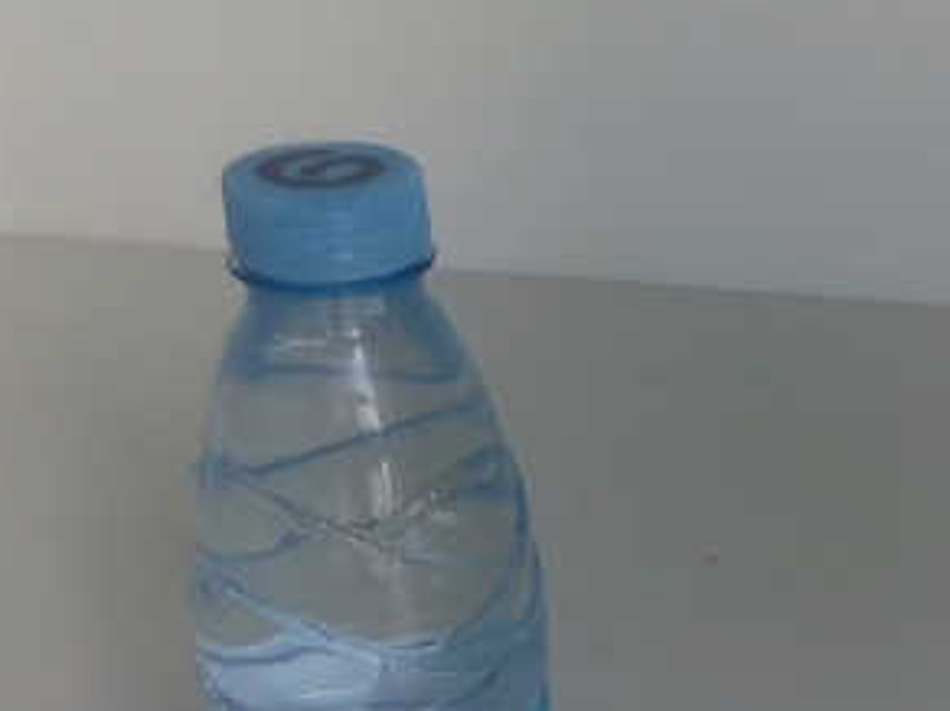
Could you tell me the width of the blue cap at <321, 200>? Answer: about 1.1 in
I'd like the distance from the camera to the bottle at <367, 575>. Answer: about 9.6 in
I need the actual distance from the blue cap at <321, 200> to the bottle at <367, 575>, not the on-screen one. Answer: about 2.4 in
